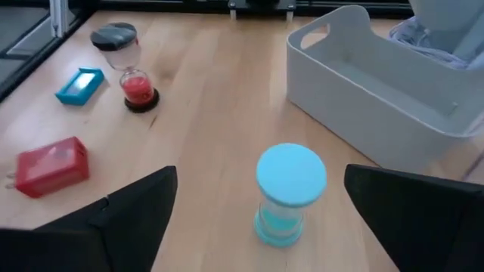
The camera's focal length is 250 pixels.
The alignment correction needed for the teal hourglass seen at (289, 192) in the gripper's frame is 0.7 inches right and 1.1 inches down.
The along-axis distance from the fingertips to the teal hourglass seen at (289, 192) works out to 1.1 inches.
